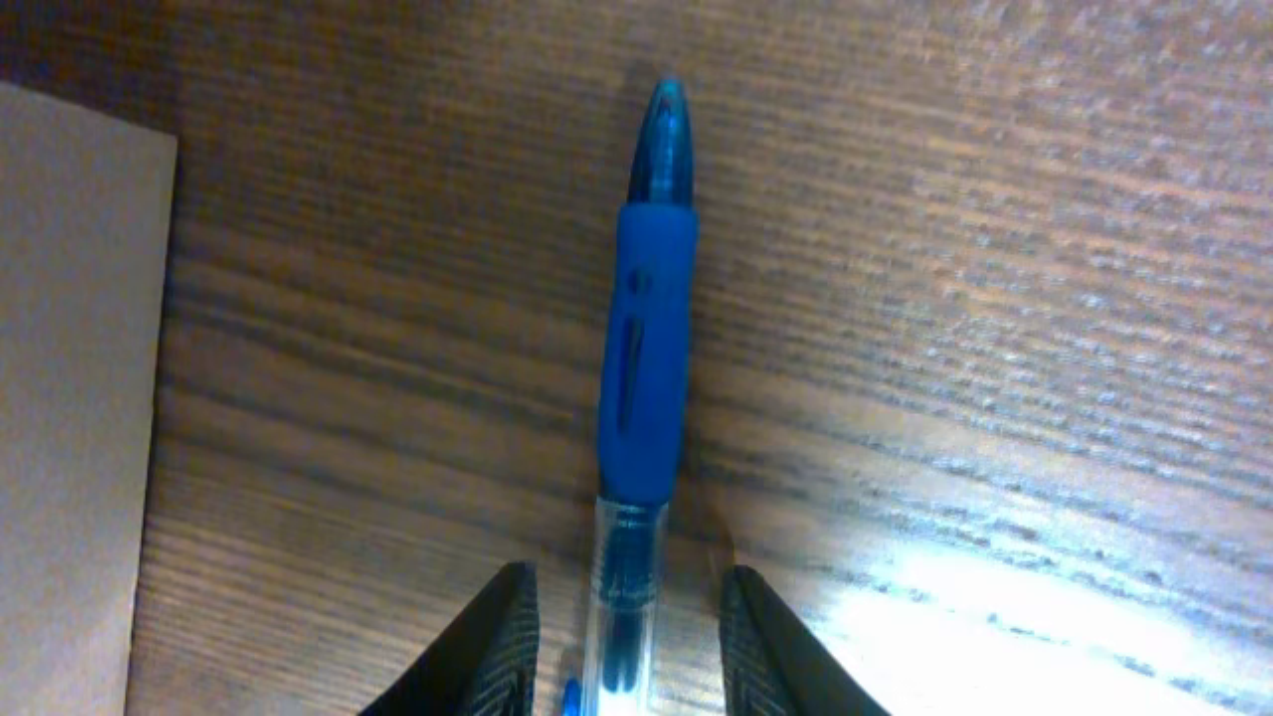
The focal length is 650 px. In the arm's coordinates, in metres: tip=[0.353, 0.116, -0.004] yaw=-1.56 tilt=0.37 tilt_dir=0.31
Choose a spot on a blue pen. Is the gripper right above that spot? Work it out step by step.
Blue pen: pixel (647, 335)
Where the gripper would land: (629, 593)
Gap right in the picture ≈ 0.003 m
Gap up in the picture ≈ 0.038 m
Picture right, in the arm's axes = (cos(yaw), sin(yaw)) = (cos(-1.56), sin(-1.56)) = (0.011, -1.000)
Picture up, in the arm's axes = (-sin(yaw), cos(yaw)) = (1.000, 0.011)
Move = gap right × picture right + gap up × picture up = 0.003 × (0.011, -1.000) + 0.038 × (1.000, 0.011) = (0.038, -0.003) m
New position = tip + move = (0.353, 0.116) + (0.038, -0.003) = (0.391, 0.113) m
Distance to move = √(0.038² + (-0.003)²) = 0.038 m
Lined up (within 0.02 m)? 0.038 ≥ 0.02, so no
